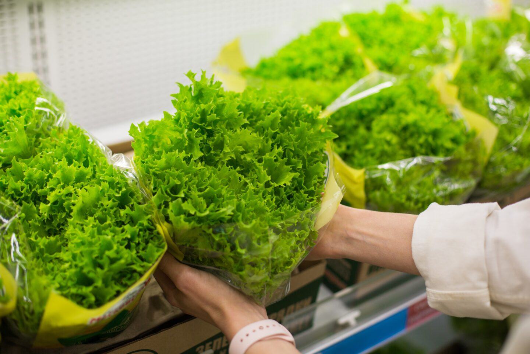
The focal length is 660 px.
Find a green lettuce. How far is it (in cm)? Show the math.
Location: (236, 180)
Edges: (190, 72), (284, 290)
Size in pixels = √((284 − 190)² + (290 − 72)²) = 237 px
True size ≈ 25.4 cm
Distance from the camera = focal length × true size ÷ size in pixels = 660 × 25.4 ÷ 237 = 70.7 cm
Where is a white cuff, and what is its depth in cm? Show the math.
Location: (455, 259)
Edges: (445, 206), (466, 316)
Size in pixels = √((466 − 445)² + (316 − 206)²) = 112 px
True size ≈ 12.3 cm
Distance from the camera = focal length × true size ÷ size in pixels = 660 × 12.3 ÷ 112 = 72.5 cm
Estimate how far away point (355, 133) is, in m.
0.983
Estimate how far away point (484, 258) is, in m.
0.703
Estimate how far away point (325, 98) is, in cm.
101.4
